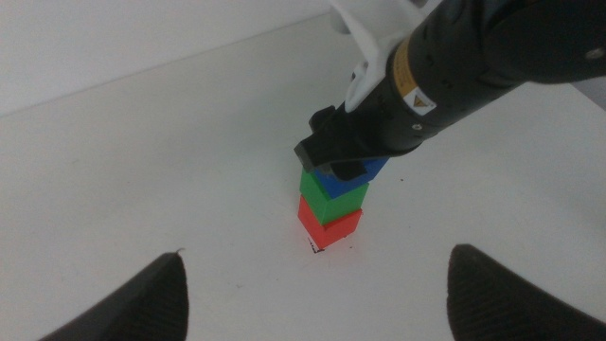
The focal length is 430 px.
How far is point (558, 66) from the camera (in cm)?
15.8
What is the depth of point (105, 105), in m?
0.60
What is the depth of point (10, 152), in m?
0.55
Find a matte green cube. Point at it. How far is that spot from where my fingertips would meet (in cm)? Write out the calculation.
Where the fingertips would meet: at (321, 275), depth ≈ 11.9 cm
Matte green cube: at (329, 208), depth ≈ 43.0 cm
Forward = object depth - fingertip depth = 43.0 - 11.9 = 31.1 cm
Right of the fingertips ≈ 1.8 cm
Down from the fingertips ≈ 0.8 cm
Total distance = √(forward² + right² + down²) = √(31.1² + 1.8² + 0.8²) = 31.2 cm
